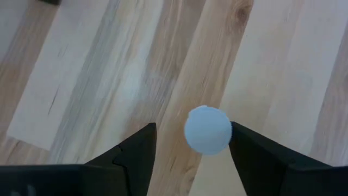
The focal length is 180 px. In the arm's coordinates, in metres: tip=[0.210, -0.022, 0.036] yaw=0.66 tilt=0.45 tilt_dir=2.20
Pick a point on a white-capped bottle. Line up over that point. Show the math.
White-capped bottle: at (207, 129)
Spot straight below the gripper: (192, 130)
Offset right in the picture ≈ 0.008 m
Offset up in the picture ≈ 0.002 m
Picture right, in the arm's axes = (cos(yaw), sin(yaw)) = (cos(0.66), sin(0.66)) = (0.790, 0.613)
Picture up, in the arm's axes = (-sin(yaw), cos(yaw)) = (-0.613, 0.790)
Move = offset right × picture right + offset up × picture up = 0.008 × (0.790, 0.613) + 0.002 × (-0.613, 0.790) = (0.005, 0.006) m
Target = tip + move = (0.210, -0.022) + (0.005, 0.006) = (0.215, -0.016) m
Distance to move = √(0.005² + 0.006²) = 0.008 m
Lined up before moving (within 0.02 m)? 0.008 < 0.02, so yes
